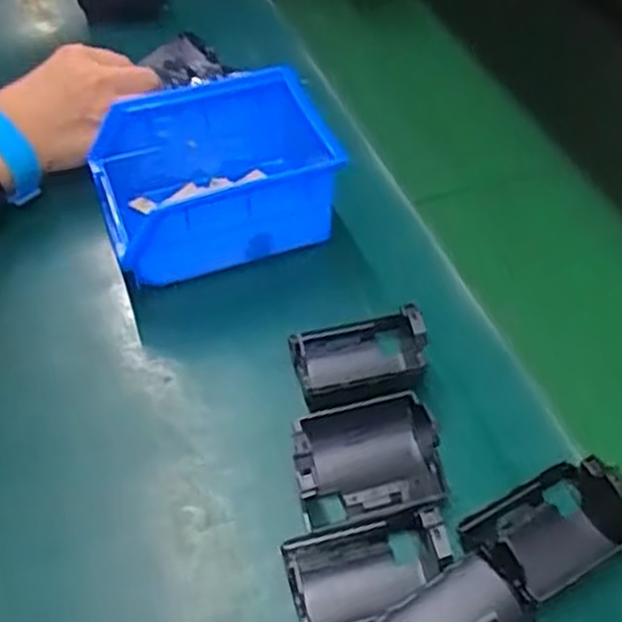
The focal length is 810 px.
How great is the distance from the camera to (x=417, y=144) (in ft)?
2.752

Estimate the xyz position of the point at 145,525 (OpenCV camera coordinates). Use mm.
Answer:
(-80, 105, 405)

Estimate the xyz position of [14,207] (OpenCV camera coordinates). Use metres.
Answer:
(-0.200, -0.070, 0.555)

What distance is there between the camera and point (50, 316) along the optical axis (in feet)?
1.613

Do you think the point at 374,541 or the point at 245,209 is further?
the point at 245,209

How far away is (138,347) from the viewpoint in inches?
18.73

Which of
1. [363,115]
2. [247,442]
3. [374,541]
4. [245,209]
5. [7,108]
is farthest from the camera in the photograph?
[363,115]

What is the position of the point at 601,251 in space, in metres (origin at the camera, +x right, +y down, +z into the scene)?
(0.220, -0.045, 0.607)

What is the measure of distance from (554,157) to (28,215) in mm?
377

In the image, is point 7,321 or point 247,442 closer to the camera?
point 247,442

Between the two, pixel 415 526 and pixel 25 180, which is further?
pixel 25 180

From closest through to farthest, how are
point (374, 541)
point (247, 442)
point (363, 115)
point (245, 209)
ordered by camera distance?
1. point (374, 541)
2. point (247, 442)
3. point (245, 209)
4. point (363, 115)

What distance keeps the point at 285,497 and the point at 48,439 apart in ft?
0.444

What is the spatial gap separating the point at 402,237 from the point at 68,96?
23.4 cm

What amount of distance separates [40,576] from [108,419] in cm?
9.1

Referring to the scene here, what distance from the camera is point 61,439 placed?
44.1 centimetres

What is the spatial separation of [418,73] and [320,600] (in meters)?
0.567

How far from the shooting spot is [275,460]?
41.8 centimetres

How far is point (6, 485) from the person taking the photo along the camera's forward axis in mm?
423

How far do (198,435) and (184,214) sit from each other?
121mm

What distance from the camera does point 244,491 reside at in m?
0.410

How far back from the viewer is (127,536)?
401mm

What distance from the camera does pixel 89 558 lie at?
0.393 metres
